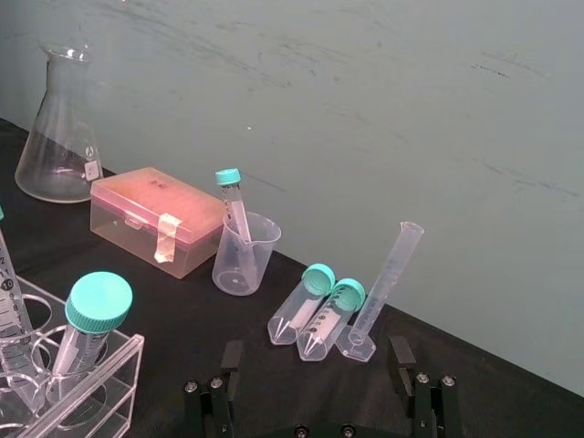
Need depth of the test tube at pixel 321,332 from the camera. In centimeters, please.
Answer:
31.3
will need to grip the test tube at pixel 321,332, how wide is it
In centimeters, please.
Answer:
2.8
